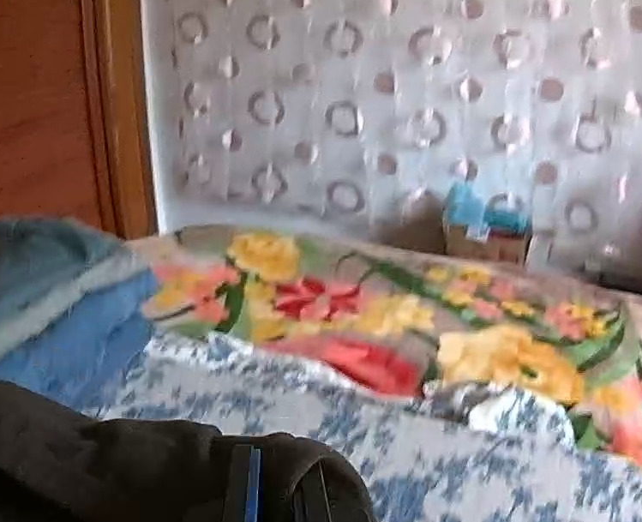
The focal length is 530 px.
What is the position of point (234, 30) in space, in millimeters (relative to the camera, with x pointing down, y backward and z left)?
(-962, -2064, 333)

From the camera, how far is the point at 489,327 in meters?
1.10

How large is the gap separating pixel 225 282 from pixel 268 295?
0.382 feet

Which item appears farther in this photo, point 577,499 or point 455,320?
point 455,320

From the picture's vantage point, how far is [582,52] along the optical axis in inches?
66.74

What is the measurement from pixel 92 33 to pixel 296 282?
2.511 feet

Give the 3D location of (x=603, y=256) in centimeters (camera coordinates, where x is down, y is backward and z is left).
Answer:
(-5.2, -191.4, -111.1)

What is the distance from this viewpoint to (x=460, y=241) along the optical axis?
1871 millimetres

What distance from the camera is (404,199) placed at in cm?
211.6

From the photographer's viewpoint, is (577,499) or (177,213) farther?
(177,213)

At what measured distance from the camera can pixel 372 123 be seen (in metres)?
2.04

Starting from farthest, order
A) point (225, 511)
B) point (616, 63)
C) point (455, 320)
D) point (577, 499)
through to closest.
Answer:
point (616, 63) > point (455, 320) > point (577, 499) > point (225, 511)

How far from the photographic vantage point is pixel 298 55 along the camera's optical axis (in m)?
2.02

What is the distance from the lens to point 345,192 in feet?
7.14

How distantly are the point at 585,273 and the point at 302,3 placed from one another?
1.48 meters

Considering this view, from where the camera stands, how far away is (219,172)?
2.32 m

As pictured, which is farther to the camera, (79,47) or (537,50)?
(537,50)

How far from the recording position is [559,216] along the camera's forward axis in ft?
6.35

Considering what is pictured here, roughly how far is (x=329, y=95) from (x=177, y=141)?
742 millimetres

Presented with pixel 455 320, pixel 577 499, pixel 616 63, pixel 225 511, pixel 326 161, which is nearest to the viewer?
pixel 225 511

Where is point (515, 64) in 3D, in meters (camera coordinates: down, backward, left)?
(-0.735, -1.801, -0.714)

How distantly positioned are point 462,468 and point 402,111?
178.4cm

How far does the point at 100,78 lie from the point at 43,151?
249 mm
